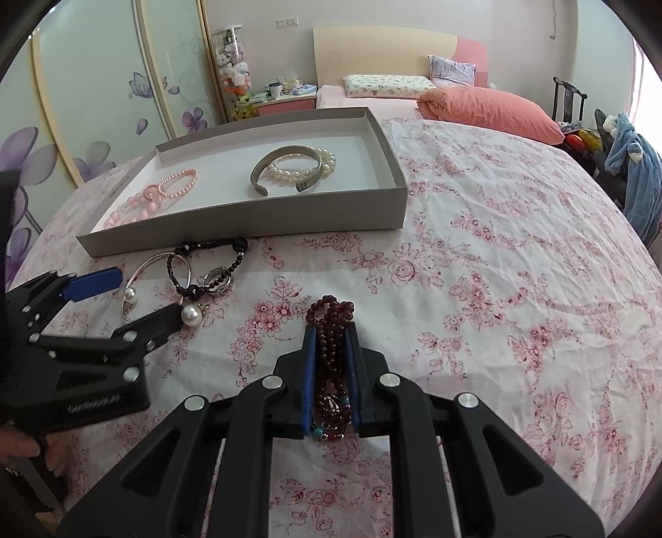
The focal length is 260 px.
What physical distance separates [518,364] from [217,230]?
0.213 m

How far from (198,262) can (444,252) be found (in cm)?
17.5

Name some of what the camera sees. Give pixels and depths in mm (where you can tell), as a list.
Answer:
- dark red bead bracelet (330, 331)
- floral bedspread (497, 290): 137 mm
- grey tray (248, 215): 162 mm

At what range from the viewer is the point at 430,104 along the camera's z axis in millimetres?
1038

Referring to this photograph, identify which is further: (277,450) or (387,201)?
(387,201)

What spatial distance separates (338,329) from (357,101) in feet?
5.415

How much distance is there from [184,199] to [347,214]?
183 millimetres

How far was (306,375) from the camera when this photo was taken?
7.8 centimetres

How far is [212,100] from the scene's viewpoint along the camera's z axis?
1.645 meters

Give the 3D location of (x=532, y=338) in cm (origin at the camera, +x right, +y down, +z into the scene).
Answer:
(12.0, 4.1, 11.2)

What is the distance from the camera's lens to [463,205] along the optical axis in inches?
7.51

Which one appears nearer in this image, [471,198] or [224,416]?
[224,416]

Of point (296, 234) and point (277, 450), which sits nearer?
point (277, 450)

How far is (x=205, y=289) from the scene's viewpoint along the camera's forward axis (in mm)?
148

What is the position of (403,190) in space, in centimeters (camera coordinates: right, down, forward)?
(4.5, -4.8, 15.0)

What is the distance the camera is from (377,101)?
1.338 m

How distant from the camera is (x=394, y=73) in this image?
1577 mm

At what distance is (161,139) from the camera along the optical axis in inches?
45.49
